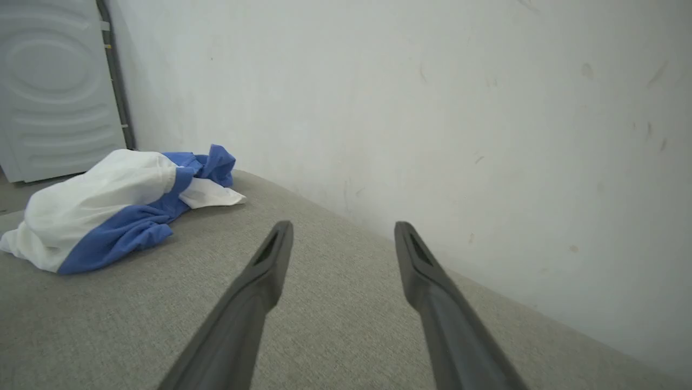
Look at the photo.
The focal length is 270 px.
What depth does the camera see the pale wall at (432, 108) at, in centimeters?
About 40.3 cm
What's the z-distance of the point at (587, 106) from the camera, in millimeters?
About 289 mm
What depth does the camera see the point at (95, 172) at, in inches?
About 14.7 in
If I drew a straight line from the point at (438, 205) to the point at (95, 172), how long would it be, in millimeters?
About 519 mm
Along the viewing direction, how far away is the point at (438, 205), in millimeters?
About 441 mm
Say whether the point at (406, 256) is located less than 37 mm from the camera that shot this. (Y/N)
N
